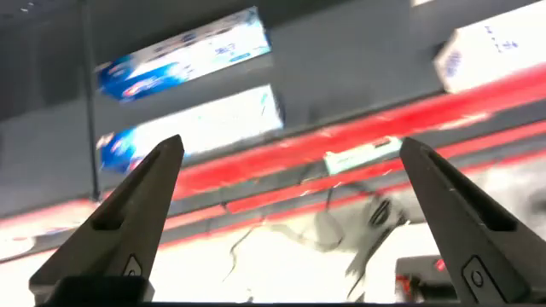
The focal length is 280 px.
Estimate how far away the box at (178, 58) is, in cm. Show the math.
Physical span ≈ 19.8 cm
Edge pixels: (101, 87), (263, 28)
Span in pixels = √((263 - 101)² + (87 - 28)²) = 172 px
Distance from the camera = focal length · physical span / span in pixels = 280 · 19.8 / 172 = 32.2 cm
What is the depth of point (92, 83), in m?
0.370
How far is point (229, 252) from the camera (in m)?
1.142
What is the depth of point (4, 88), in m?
0.395
